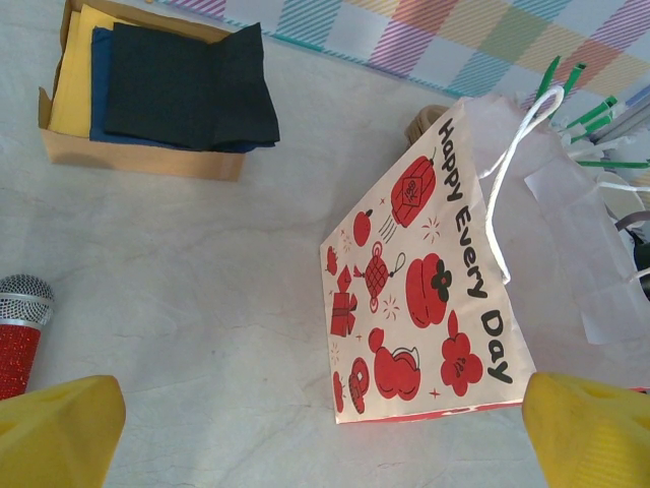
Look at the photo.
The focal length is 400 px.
Of the spot at (261, 190) and the spot at (571, 68), the one in front from the camera's view is the spot at (261, 190).
The actual distance between the spot at (312, 212) and the spot at (317, 426) is close to 258 millimeters.
Along the optical axis, the spot at (312, 212) is offset behind the spot at (484, 166) by 258 millimeters.
Along the camera's viewing axis, the spot at (36, 382) is 344 millimeters out.
